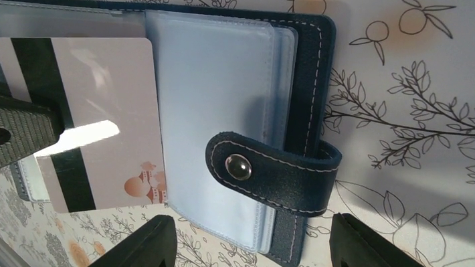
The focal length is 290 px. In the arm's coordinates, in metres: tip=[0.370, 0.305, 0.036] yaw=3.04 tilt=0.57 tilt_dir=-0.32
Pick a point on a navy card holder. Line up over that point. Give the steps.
Navy card holder: at (275, 168)
Where the gripper would land: (292, 192)
Error right in the image ≈ 0.005 m, ignoring height (the point only appears left of the landing spot because of the viewpoint)
Error up in the image ≈ 0.022 m
Image right, in the arm's axes = (cos(yaw), sin(yaw)) = (cos(3.04), sin(3.04)) = (-0.995, 0.101)
Image up, in the arm's axes = (-sin(yaw), cos(yaw)) = (-0.101, -0.995)
Move = error right × image right + error up × image up = 0.005 × (-0.995, 0.101) + 0.022 × (-0.101, -0.995) = (-0.007, -0.021) m
Target = tip + move = (0.370, 0.305) + (-0.007, -0.021) = (0.363, 0.284) m
Length of the move = √((-0.007)² + (-0.021)²) = 0.022 m
Lined up before moving (within 0.02 m)? 0.022 ≥ 0.02, so no
